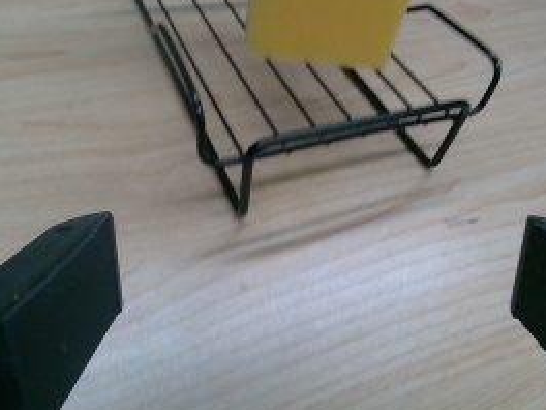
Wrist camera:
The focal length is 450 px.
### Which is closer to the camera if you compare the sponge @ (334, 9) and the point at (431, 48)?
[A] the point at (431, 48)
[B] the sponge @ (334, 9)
[B] the sponge @ (334, 9)

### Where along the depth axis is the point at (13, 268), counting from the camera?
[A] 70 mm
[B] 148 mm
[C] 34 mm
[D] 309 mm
[A] 70 mm

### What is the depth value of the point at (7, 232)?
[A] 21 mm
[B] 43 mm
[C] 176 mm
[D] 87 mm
[C] 176 mm

